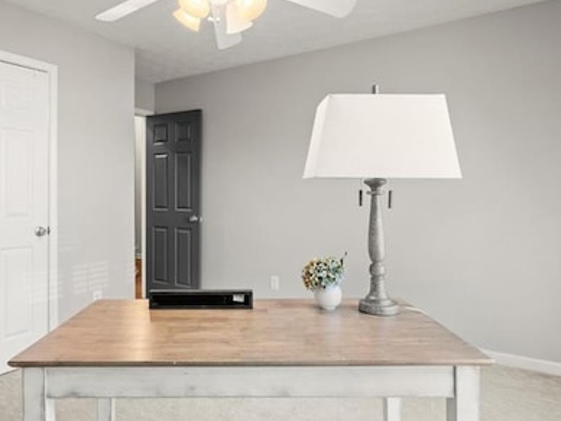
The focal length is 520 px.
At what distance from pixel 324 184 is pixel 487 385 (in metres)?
1.91

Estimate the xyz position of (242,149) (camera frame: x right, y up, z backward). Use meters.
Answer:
(-0.37, 0.57, -4.82)

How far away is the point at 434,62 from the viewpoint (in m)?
3.81

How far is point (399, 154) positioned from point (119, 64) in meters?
3.22

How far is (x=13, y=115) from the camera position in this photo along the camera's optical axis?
3254 mm

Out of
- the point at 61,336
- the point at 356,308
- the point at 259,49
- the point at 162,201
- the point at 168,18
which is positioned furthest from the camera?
the point at 162,201

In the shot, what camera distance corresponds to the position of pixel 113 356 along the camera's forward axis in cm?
126

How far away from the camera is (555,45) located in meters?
3.37

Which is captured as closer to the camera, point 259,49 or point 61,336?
point 61,336

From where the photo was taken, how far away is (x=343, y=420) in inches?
104

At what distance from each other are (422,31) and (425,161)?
8.89ft

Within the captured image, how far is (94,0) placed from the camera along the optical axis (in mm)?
3133

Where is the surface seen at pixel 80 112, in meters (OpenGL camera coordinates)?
(-1.50, 0.74, -3.74)

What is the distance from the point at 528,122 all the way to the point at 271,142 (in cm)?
207

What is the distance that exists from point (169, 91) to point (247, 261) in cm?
197

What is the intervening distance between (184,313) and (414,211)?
2.62m

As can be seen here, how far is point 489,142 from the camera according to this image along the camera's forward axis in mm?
3622

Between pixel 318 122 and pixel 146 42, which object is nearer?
pixel 318 122

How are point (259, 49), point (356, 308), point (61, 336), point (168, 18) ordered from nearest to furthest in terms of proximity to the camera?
1. point (61, 336)
2. point (356, 308)
3. point (168, 18)
4. point (259, 49)

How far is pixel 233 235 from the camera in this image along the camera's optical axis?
4.90m

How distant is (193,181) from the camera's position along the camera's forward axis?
5075mm

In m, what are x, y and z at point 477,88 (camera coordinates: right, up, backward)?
(1.36, 0.85, -3.66)

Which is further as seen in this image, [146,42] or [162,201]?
[162,201]
